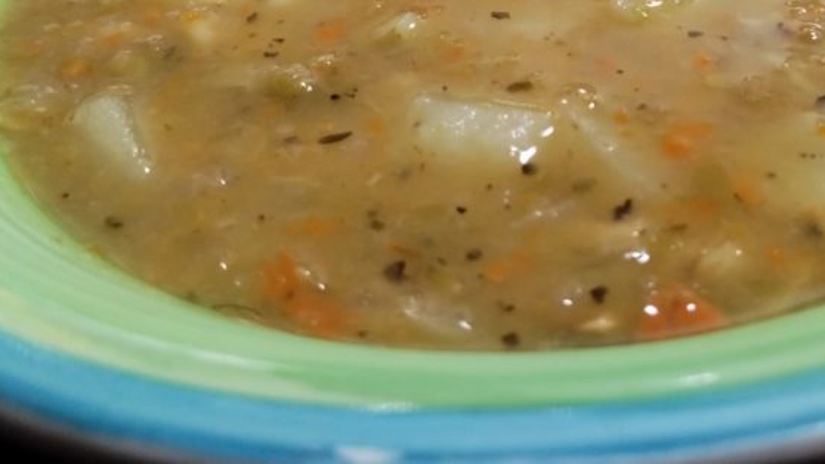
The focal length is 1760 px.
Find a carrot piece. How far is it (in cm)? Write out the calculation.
Location: (677, 314)
Opposite edges: (640, 316), (720, 311)
Size in the image = √((720 − 640)² + (316 − 311)²) = 80 px
True size ≈ 1.4 cm
Distance = focal length × true size ÷ size in the image = 1760 × 1.4 ÷ 80 = 30.8 cm
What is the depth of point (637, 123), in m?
0.349
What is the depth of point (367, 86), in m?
0.363
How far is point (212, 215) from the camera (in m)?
0.332
